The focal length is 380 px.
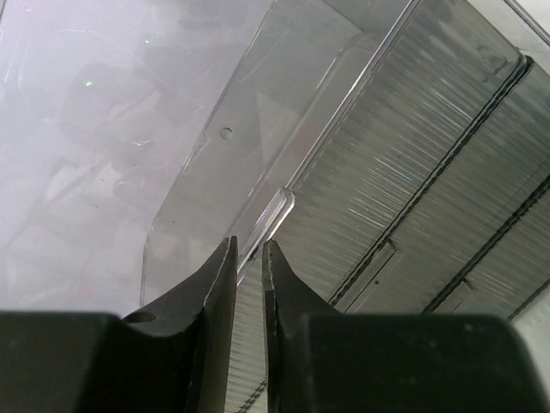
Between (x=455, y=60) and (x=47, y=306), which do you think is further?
(x=47, y=306)

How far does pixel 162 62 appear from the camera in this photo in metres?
0.38

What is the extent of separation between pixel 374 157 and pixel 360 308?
0.07 metres

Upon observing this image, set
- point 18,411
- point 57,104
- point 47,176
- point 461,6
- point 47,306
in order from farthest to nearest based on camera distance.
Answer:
point 47,306, point 47,176, point 57,104, point 461,6, point 18,411

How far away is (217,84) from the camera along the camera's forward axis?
15.79 inches

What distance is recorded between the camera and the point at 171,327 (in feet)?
0.21

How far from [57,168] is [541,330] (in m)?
0.45

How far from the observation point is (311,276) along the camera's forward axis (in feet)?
0.56

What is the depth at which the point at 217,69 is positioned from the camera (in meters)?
0.39

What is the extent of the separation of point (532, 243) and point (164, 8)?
1.163ft

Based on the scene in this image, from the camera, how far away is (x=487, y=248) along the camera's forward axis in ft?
0.62

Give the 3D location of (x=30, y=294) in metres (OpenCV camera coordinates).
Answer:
(-0.322, 0.116, 0.490)

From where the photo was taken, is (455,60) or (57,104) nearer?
(455,60)

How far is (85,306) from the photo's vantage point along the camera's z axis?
1.691ft

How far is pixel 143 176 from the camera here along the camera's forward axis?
0.44m

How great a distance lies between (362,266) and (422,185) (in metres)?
0.04

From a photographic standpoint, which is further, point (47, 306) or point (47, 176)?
point (47, 306)

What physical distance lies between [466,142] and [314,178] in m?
0.07

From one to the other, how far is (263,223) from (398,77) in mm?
78

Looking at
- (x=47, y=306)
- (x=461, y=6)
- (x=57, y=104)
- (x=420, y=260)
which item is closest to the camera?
(x=461, y=6)

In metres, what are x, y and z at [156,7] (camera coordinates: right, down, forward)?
(-0.112, -0.189, 0.356)

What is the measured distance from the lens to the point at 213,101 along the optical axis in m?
0.41

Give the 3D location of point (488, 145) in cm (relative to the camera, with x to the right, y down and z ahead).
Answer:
(9.3, -2.7, 16.7)
